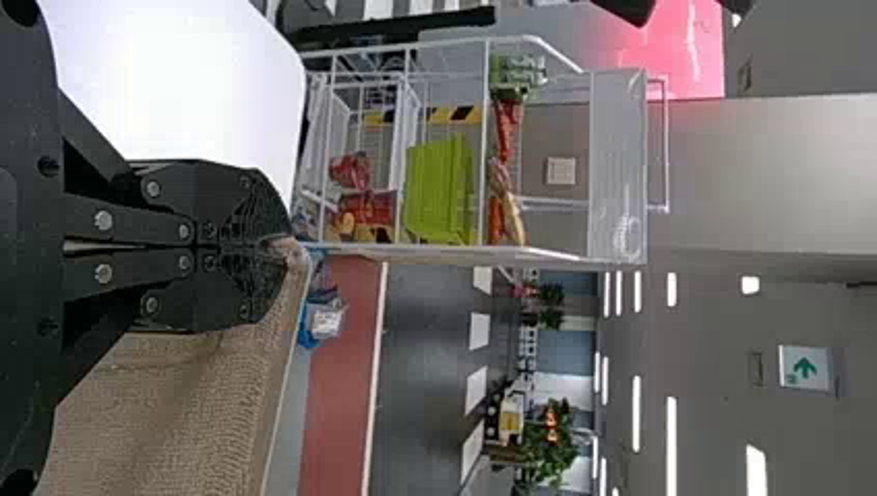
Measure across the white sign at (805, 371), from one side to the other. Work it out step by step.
Real span ≈ 21.6 cm
Opposite edges: (804, 388), (807, 348)
Span in pixels = √((807 - 804)² + (388 - 348)²) = 40 px
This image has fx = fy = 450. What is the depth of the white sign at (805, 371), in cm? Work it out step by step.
Depth = focal length · real span / span in pixels = 450 · 21.6 / 40 = 243.0 cm
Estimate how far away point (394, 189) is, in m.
1.644
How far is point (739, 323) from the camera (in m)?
3.750
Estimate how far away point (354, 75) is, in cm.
206.6
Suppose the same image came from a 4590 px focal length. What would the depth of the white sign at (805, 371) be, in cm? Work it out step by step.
Depth = focal length · real span / span in pixels = 4590 · 21.6 / 40 = 2478.6 cm
